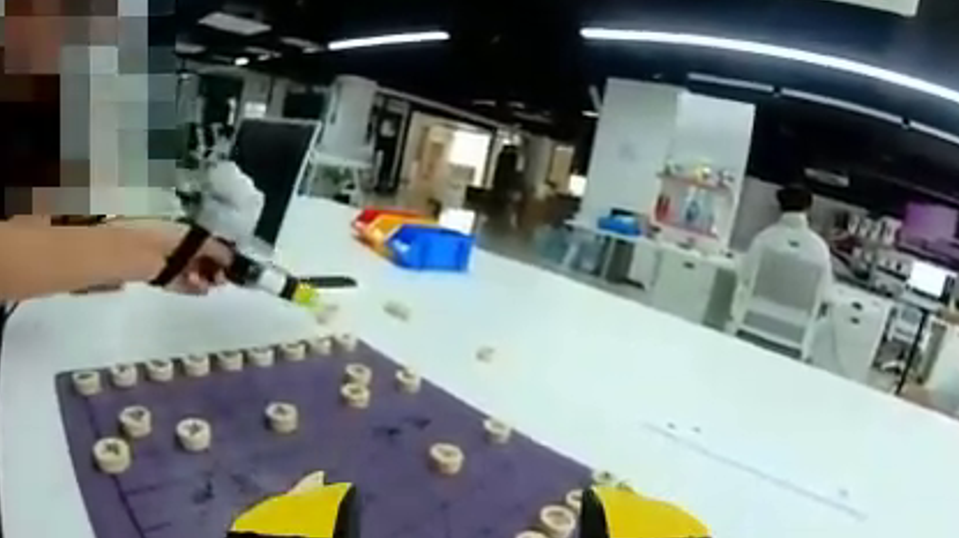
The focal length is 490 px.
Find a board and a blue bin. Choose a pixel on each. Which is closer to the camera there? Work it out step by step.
Board: pixel (435, 527), depth ≈ 29.6 cm
Blue bin: pixel (419, 248), depth ≈ 102.4 cm
Compare the depths: 29.6 < 102.4
Closer to the camera: board
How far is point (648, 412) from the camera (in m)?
0.541
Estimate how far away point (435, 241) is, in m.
1.041
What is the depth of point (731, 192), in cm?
354.6
